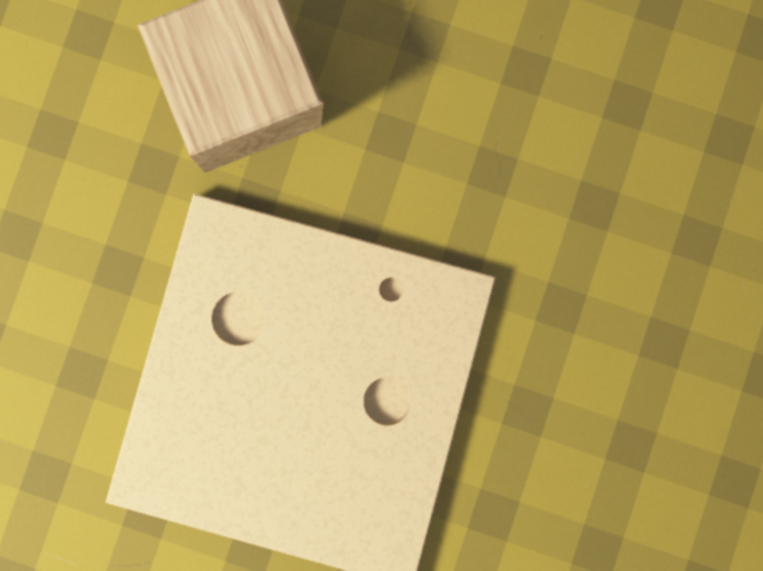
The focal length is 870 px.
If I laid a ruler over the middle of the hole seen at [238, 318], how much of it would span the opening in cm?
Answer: approx. 1.7cm
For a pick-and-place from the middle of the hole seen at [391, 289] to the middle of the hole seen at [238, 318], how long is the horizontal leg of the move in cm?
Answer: approx. 4.7cm
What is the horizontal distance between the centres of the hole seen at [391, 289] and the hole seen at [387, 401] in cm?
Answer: approx. 3.4cm
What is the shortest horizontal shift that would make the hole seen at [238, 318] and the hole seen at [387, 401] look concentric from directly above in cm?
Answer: approx. 5.1cm
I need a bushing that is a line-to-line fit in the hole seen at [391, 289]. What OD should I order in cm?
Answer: approx. 0.7cm
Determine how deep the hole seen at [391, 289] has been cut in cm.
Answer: approx. 0.5cm
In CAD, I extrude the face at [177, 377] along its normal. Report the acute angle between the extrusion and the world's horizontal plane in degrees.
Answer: approx. 90°
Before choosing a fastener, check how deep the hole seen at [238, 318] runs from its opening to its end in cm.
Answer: approx. 0.4cm
